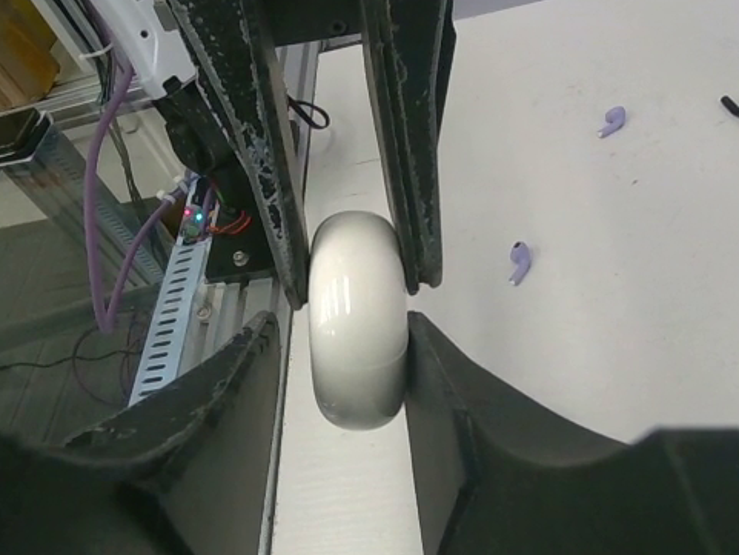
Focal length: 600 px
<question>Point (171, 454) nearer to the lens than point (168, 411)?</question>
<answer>Yes.</answer>
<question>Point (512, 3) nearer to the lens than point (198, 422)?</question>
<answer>No.</answer>
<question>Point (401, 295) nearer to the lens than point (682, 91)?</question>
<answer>Yes.</answer>
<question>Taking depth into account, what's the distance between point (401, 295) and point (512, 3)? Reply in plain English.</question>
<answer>The straight-line distance between point (401, 295) and point (512, 3) is 73 cm.</answer>
